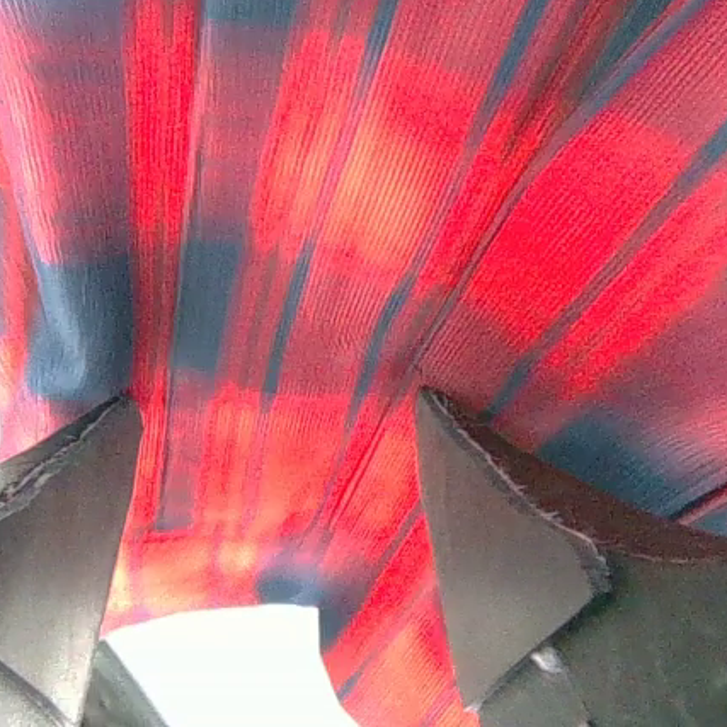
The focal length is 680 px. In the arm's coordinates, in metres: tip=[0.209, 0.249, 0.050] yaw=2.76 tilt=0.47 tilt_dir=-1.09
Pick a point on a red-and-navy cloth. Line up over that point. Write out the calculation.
Red-and-navy cloth: at (293, 166)
Going straight down, the gripper lands at: (282, 400)
Gap right in the picture ≈ 0.006 m
Gap up in the picture ≈ 0.057 m
Picture right, in the arm's axes = (cos(yaw), sin(yaw)) = (cos(2.76), sin(2.76)) = (-0.928, 0.372)
Picture up, in the arm's axes = (-sin(yaw), cos(yaw)) = (-0.372, -0.928)
Move = gap right × picture right + gap up × picture up = 0.006 × (-0.928, 0.372) + 0.057 × (-0.372, -0.928) = (-0.027, -0.051) m
Goal = tip + move = (0.209, 0.249) + (-0.027, -0.051) = (0.182, 0.198) m
Length of the move = √((-0.027)² + (-0.051)²) = 0.058 m
Already lined up (within 0.02 m)? 0.058 ≥ 0.02, so no
